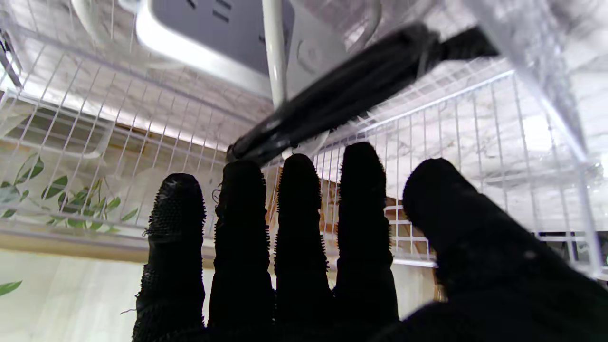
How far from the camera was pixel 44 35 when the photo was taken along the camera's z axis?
0.239 m

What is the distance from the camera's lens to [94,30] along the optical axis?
0.228 meters

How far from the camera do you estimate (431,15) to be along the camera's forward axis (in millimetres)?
171

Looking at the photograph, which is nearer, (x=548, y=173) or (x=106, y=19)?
(x=106, y=19)

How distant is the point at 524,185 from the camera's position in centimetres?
44.8

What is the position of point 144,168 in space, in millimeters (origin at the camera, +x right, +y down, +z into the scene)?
(-367, -12, 620)

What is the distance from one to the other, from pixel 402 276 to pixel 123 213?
800 mm

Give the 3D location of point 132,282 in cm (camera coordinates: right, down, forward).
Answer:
(-33.6, 22.3, 52.6)

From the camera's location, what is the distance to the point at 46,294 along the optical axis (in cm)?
47.1

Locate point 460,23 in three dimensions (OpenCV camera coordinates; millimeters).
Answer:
(110, -101, 173)

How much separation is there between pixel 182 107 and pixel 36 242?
256mm

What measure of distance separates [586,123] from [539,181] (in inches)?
7.80

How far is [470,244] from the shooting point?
0.063 metres

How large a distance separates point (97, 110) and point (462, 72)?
19.06 inches

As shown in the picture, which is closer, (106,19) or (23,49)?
(106,19)

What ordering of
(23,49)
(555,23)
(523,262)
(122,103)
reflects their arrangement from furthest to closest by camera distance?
(122,103) > (23,49) > (555,23) > (523,262)

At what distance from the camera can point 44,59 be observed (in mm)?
279

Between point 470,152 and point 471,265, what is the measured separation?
0.363m

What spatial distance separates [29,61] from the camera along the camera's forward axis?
0.288 meters

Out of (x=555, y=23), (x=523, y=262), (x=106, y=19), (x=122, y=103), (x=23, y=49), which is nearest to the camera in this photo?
(x=523, y=262)

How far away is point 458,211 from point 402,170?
0.419 m

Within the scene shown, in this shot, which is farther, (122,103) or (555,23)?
(122,103)

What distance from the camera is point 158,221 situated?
0.093 metres
